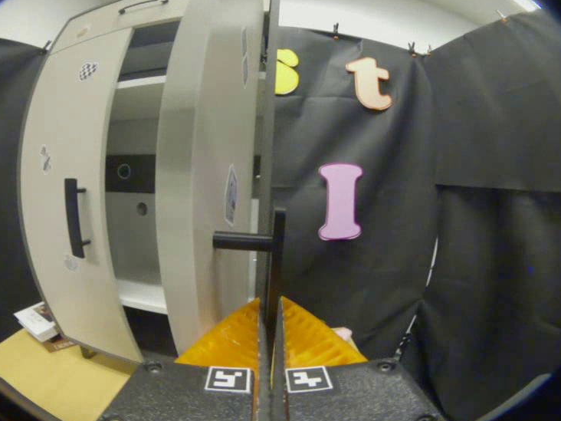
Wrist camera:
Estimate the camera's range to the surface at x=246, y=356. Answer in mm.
Approx. 78 mm

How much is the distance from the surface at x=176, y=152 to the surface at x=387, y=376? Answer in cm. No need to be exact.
Approx. 12 cm

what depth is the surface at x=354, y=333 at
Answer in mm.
Approx. 1013 mm

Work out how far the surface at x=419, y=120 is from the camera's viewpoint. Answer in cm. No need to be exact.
Approx. 88 cm

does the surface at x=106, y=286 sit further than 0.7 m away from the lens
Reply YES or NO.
NO

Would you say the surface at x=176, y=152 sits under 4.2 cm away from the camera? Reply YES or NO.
NO

